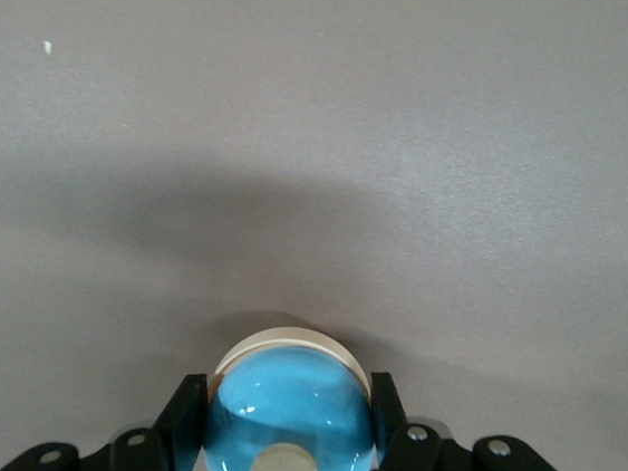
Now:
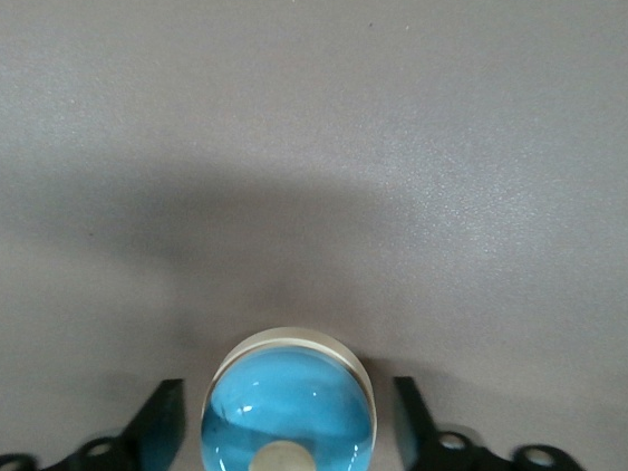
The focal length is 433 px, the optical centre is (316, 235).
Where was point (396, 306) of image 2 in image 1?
[412, 301]
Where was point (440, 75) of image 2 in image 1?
[448, 98]
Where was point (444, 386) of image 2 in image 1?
[455, 370]
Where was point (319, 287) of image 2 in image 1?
[345, 285]
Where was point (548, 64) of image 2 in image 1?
[543, 87]
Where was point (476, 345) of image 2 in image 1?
[482, 334]
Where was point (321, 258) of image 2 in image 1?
[346, 260]
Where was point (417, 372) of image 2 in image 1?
[431, 358]
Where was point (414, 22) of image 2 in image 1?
[426, 52]
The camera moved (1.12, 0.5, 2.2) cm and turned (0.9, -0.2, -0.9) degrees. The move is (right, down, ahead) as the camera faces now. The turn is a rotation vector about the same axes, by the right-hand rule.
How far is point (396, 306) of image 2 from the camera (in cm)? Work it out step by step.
Match in image 1: (412, 301)
Lens distortion: small
With the camera's turn undone = (412, 301) rotated by (-0.9, 0.2, 0.9) degrees = (413, 310)
Parallax in x = 413 − 396 = 17 px
Pixels from centre = 413 − 316 = 97 px
Depth = (focal length × move right − pixels from centre × move ahead) / parallax = (433 × 1.12 − 97 × 2.2) / 17 = (484.96 − 213.4) / 17 = 271.56 / 17 = 16.0 cm
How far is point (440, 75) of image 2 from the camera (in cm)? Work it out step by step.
Match in image 1: (448, 98)
Lens distortion: small
With the camera's turn undone = (448, 98) rotated by (-0.9, 0.2, 0.9) degrees = (451, 107)
Parallax in y = 107 − 75 = 32 px
Pixels from centre = 107 − 235 = -128 px
Depth = (focal length × move down − pixels from centre × move ahead) / parallax = (433 × 0.5 − (-128) × 2.2) / 32 = (216.5 − (-281.6)) / 32 = 498.1 / 32 = 15.6 cm
